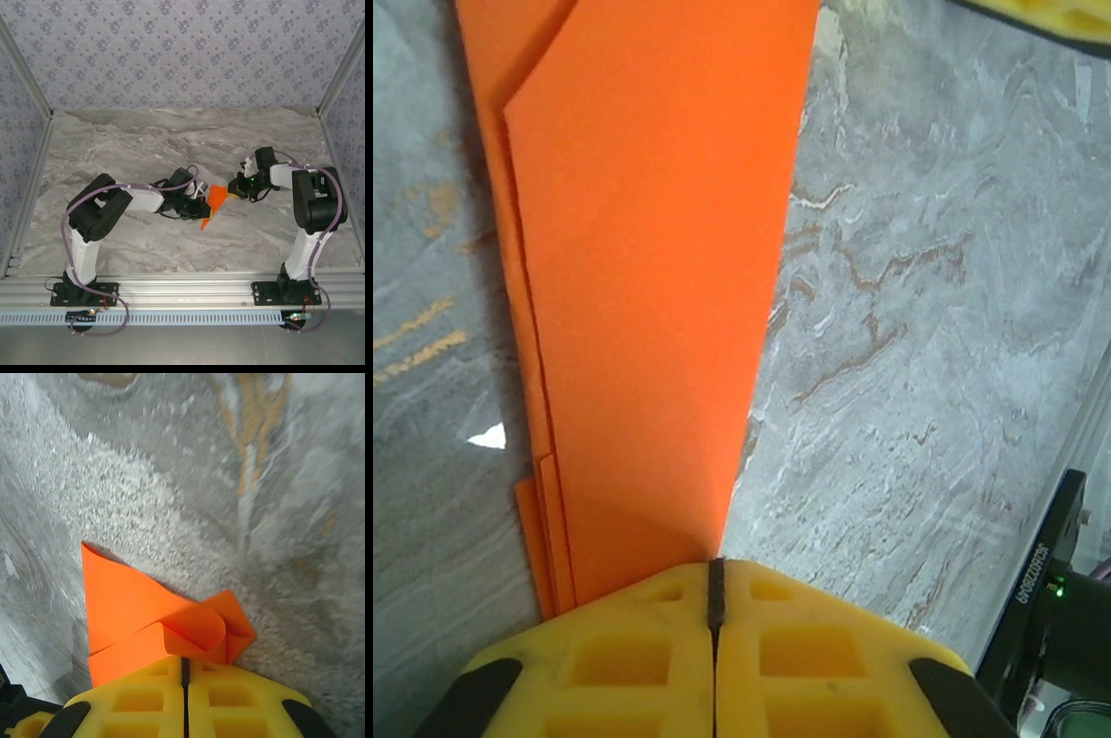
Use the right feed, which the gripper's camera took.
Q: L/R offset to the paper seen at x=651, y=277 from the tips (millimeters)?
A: Left: 8mm.
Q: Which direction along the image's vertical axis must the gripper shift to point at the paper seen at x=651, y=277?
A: Up.
